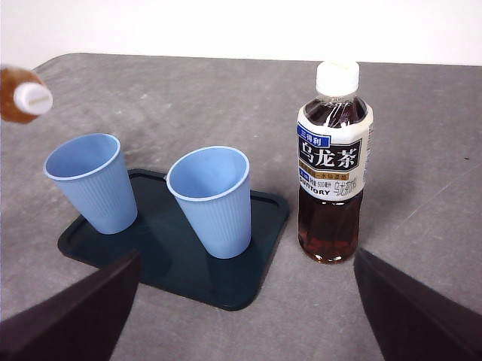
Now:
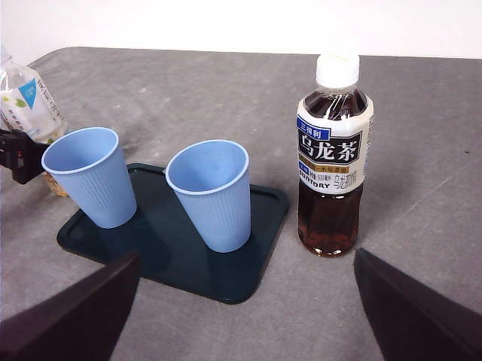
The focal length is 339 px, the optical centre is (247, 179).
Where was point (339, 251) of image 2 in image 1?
[339, 257]
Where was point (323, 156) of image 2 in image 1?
[323, 163]
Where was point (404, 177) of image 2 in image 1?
[404, 183]
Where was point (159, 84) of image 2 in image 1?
[160, 90]
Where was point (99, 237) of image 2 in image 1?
[99, 243]
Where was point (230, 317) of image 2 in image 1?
[231, 323]
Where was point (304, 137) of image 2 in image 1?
[304, 144]
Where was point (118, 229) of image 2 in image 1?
[118, 234]
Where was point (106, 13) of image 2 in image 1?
[108, 20]
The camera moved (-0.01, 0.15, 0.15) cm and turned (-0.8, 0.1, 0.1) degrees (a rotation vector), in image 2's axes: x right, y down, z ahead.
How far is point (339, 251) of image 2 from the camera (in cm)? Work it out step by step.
In image 1: (339, 257)
Lens distortion: small
Corrected for the turn = (339, 257) rotated by (0.8, -0.1, -0.1) degrees = (338, 252)
Parallax in x = 338 - 339 = -1 px, too small to triangulate
Depth ~ 35.9 cm
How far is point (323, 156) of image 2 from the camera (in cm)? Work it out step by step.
In image 1: (323, 163)
Lens distortion: small
Corrected for the turn = (323, 163) rotated by (0.8, -0.1, -0.1) degrees = (322, 158)
Parallax in y = 158 - 156 = 2 px, too small to triangulate
Depth ~ 27.4 cm
